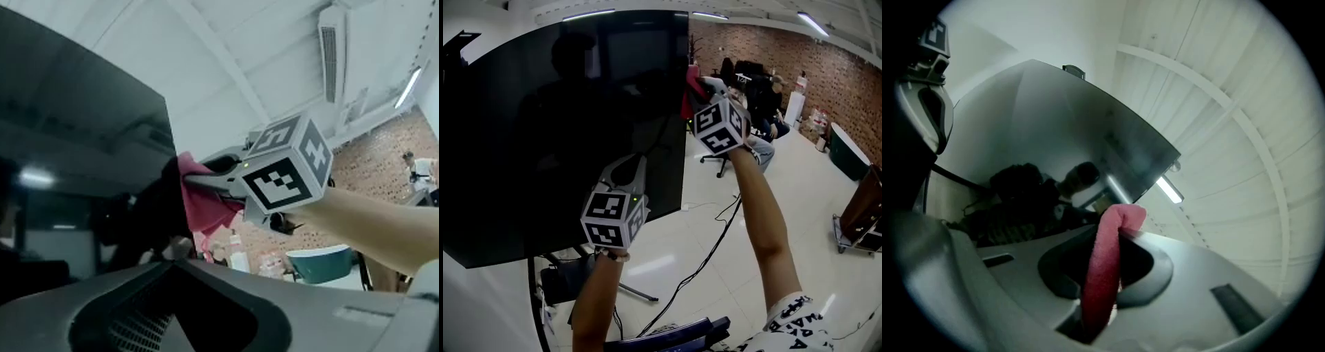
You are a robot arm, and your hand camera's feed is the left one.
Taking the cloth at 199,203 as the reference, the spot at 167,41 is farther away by 0.92 meters.
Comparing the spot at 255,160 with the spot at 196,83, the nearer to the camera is the spot at 255,160.
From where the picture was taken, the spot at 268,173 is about 0.18 meters away.
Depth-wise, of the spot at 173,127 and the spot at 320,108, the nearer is the spot at 173,127.
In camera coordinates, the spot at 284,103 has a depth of 2.55 meters.
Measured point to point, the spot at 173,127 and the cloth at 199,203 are 2.22 meters apart.
